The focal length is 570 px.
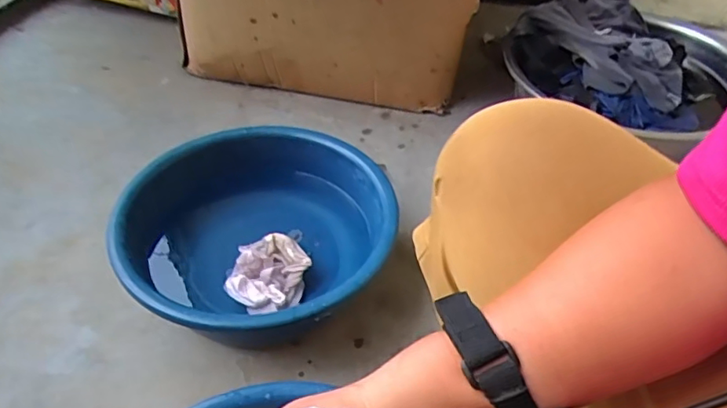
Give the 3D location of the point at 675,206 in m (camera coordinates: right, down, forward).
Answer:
(0.157, 0.001, 0.285)

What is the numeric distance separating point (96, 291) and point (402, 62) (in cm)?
67.7

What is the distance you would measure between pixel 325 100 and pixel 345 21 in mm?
197

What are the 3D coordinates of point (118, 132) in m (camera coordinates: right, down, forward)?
(-0.480, -0.139, 1.105)

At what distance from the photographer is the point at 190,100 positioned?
3.993ft

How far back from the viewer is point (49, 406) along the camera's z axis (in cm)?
68.9

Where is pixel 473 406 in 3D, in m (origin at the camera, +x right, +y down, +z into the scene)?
(0.054, 0.100, 0.278)

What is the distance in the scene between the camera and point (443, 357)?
284mm

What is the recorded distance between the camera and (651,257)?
10.79 inches

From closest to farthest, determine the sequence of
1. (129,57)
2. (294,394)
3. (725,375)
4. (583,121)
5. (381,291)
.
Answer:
(725,375)
(583,121)
(294,394)
(381,291)
(129,57)

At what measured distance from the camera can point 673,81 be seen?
3.468ft

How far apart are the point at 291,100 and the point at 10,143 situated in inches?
21.06

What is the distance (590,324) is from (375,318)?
529 mm

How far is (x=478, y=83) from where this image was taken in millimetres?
1285

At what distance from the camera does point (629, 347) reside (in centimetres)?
27.6

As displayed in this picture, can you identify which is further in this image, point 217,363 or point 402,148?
point 402,148

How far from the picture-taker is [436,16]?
42.19 inches

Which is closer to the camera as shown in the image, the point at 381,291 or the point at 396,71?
the point at 381,291

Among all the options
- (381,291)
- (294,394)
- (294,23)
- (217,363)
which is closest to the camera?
(294,394)

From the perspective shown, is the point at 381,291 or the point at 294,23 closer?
the point at 381,291

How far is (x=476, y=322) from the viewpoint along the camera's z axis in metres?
0.292

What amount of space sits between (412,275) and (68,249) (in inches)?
20.99

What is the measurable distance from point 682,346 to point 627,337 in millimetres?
30
